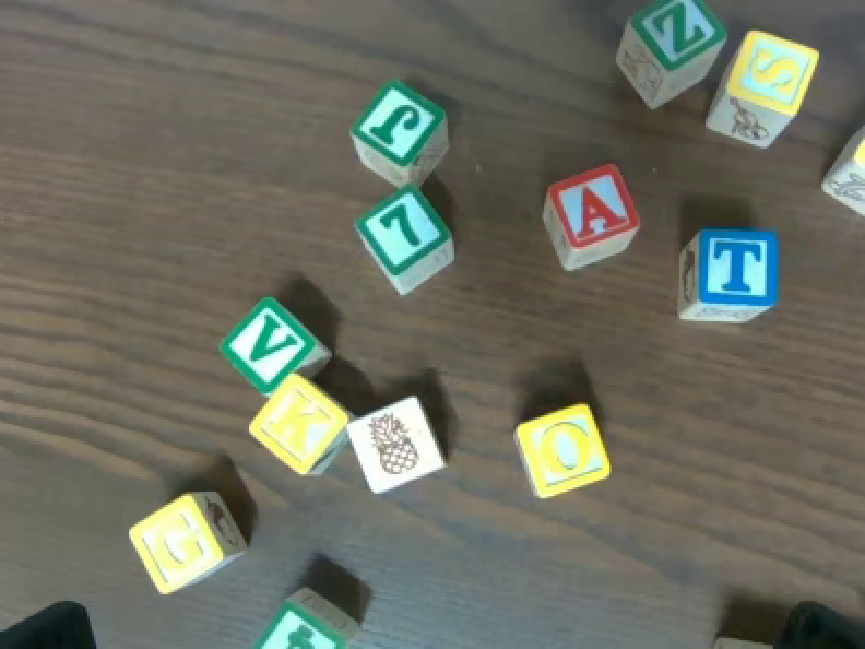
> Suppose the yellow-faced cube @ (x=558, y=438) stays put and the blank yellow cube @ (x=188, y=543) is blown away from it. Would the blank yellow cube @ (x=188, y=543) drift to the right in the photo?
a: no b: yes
a
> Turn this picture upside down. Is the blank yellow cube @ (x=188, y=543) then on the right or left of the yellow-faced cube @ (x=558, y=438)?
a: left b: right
b
